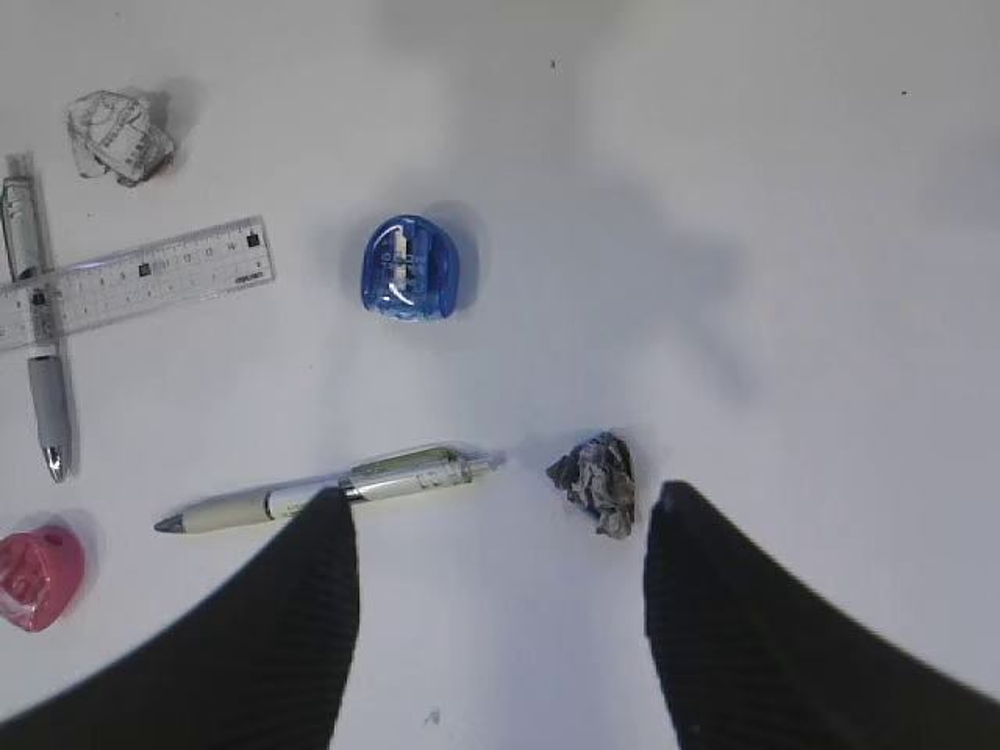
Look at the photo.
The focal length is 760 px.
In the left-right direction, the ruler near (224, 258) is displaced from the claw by 0.113 metres left.
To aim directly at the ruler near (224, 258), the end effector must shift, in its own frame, down.
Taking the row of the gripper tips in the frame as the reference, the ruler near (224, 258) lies above it.
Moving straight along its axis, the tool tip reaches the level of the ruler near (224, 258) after 0.221 metres.
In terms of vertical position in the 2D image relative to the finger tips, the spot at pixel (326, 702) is further down.
